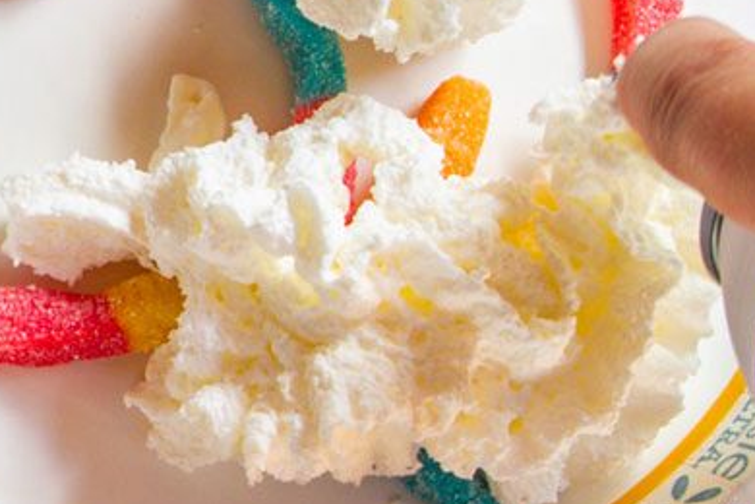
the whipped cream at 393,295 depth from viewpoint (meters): 0.402
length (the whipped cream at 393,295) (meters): 0.116
